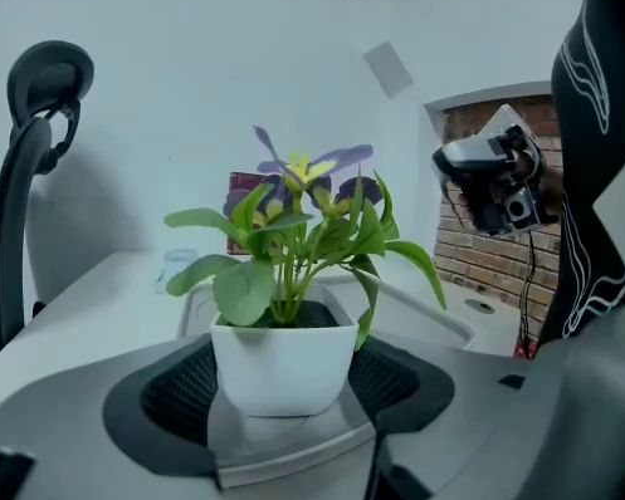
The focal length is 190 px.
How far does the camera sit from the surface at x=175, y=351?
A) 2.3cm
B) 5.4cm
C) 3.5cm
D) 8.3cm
B
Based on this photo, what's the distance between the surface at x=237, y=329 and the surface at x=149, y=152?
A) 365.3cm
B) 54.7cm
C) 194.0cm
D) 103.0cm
B
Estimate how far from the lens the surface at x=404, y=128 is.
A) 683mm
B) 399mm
A
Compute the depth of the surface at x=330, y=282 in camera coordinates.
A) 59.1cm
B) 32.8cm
B
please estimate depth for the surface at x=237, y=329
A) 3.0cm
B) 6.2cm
B
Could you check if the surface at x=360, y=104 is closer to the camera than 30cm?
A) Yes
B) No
B
